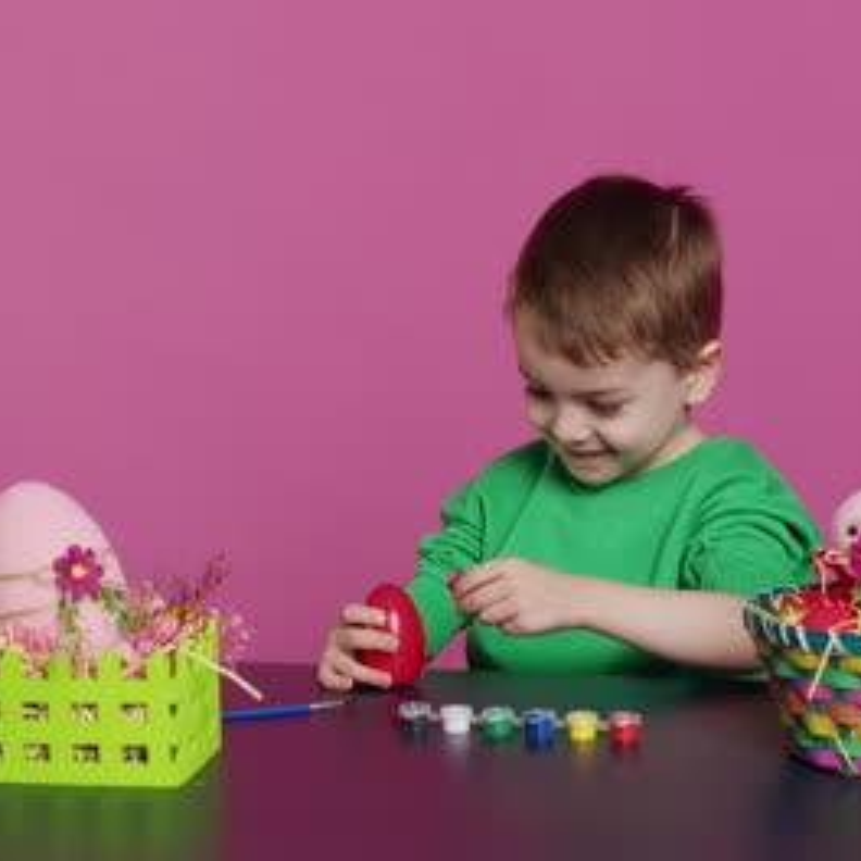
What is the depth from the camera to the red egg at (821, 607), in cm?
174.5
